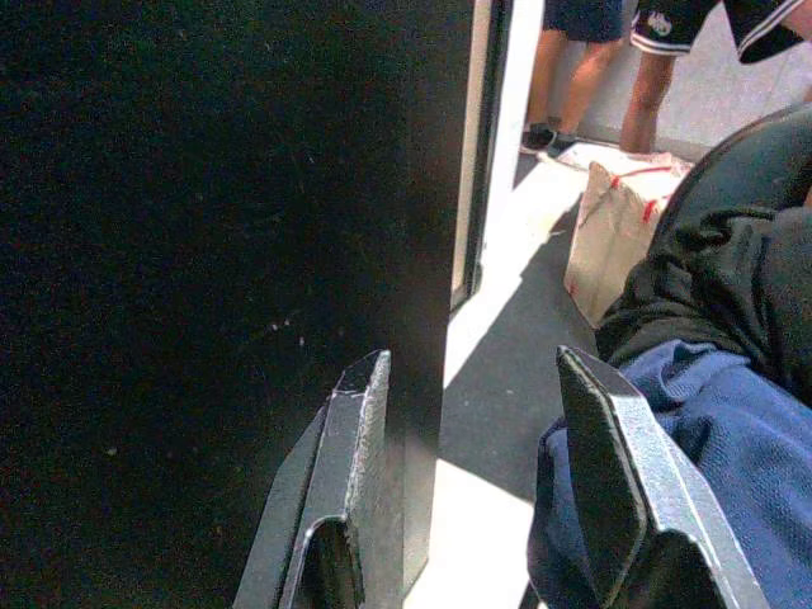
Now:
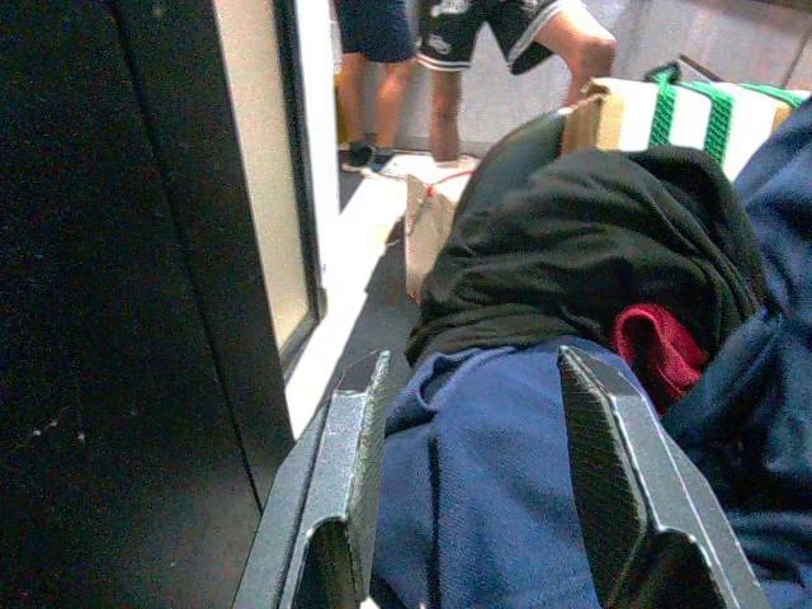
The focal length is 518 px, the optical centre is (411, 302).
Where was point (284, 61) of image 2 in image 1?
[493, 28]
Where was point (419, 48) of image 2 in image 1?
[634, 27]
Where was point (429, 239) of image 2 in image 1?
[602, 233]
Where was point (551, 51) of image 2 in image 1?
[798, 37]
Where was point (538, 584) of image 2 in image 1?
out of view
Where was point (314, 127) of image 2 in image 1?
[507, 99]
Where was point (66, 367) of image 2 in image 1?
[305, 273]
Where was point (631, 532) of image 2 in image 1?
on the gripper
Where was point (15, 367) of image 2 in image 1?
[273, 261]
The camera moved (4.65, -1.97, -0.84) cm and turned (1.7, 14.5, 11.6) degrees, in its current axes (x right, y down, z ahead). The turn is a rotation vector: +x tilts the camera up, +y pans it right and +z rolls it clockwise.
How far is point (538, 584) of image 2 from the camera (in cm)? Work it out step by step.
In image 1: out of view, so can't triangulate
Depth by eye ~ 16.3 cm
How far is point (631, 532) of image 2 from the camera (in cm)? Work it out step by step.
In image 1: it moves with the camera, so can't triangulate
Depth by eye ~ 6.9 cm
